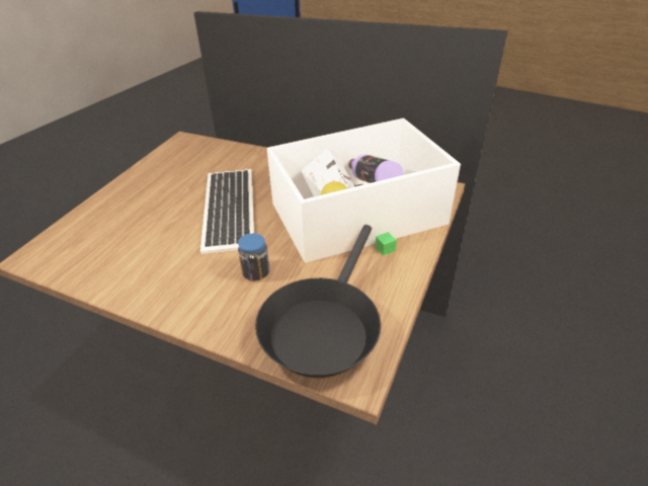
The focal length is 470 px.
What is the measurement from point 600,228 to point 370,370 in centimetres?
200.9

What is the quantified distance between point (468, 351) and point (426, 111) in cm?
92.8

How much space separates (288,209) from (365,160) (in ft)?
0.73

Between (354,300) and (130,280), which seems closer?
(354,300)

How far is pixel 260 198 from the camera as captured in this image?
130.9 centimetres

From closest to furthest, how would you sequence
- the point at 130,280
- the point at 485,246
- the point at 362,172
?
the point at 130,280 → the point at 362,172 → the point at 485,246

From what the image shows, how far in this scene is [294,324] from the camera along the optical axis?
3.136 feet

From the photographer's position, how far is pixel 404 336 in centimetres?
93.5

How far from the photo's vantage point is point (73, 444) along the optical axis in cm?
156.4

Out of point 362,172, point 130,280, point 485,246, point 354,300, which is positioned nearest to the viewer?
point 354,300

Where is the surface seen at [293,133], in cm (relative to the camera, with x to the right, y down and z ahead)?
(-11.4, -40.2, 172.7)

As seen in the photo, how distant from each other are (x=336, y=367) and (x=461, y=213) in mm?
958

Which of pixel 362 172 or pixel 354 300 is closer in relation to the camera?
pixel 354 300

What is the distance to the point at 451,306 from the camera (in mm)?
2035

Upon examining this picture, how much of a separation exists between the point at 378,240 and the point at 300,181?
292mm

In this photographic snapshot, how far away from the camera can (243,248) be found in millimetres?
1001

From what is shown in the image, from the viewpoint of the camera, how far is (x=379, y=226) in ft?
3.67

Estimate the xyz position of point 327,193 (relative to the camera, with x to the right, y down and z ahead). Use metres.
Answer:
(0.007, -0.110, 1.064)

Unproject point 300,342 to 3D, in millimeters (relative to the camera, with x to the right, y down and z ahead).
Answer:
(-47, 194, 920)

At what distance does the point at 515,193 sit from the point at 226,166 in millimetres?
1802

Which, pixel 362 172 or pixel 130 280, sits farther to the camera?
pixel 362 172

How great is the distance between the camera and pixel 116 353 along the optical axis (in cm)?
185.6

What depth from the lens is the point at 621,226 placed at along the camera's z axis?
242.3 cm
